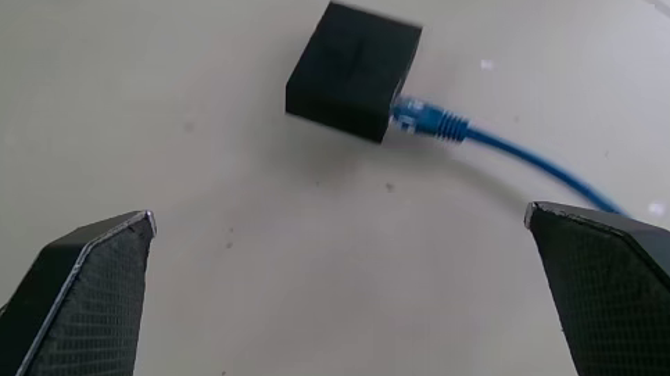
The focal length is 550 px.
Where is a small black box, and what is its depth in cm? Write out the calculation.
Position in the image: (347, 79)
Edge pixels: (303, 53), (401, 85)
Apparent span = sqrt((401 - 303)^2 + (85 - 53)^2) = 103 px
Real span ≈ 4.3 cm
Distance from the camera = focal length * real span / apparent span = 550 * 4.3 / 103 = 23.0 cm
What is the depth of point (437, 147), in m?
0.228
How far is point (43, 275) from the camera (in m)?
0.070
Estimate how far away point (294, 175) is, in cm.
22.2
